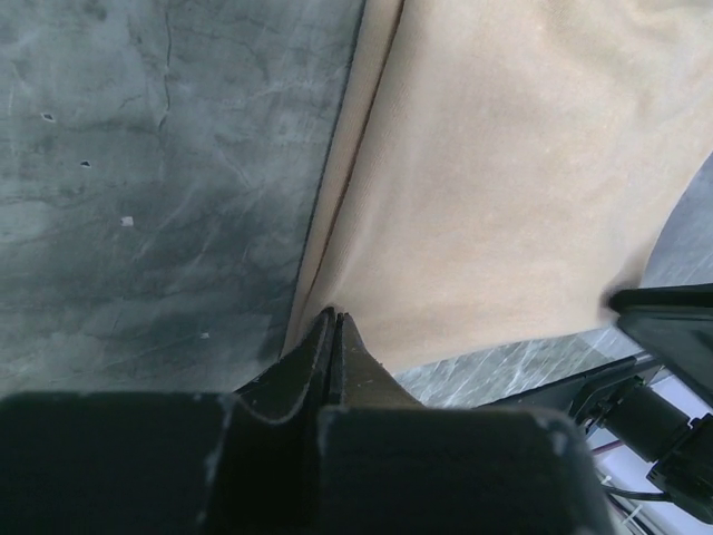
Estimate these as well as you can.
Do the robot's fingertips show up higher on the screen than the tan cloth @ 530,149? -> No.
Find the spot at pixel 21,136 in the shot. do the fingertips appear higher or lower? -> Lower.
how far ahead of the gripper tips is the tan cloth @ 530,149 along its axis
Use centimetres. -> 5.6 cm.
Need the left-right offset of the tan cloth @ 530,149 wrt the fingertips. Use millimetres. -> Right 70 mm.
